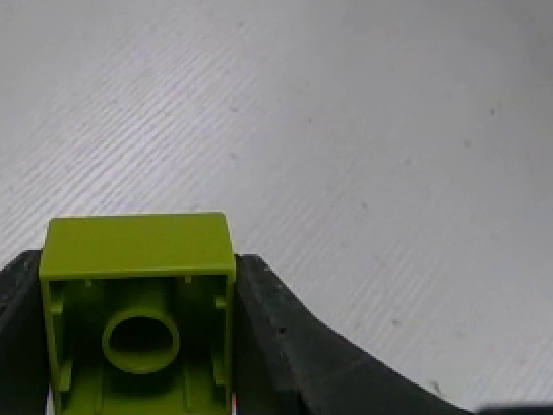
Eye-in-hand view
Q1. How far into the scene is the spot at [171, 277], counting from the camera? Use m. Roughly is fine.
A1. 0.14 m

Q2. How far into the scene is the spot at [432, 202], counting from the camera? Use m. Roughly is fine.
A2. 0.41 m

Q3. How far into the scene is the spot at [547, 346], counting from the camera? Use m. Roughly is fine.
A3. 0.40 m

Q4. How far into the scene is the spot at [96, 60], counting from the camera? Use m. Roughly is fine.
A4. 0.39 m

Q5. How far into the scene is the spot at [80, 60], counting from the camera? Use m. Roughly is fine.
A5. 0.39 m

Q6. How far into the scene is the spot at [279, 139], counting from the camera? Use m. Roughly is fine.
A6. 0.40 m

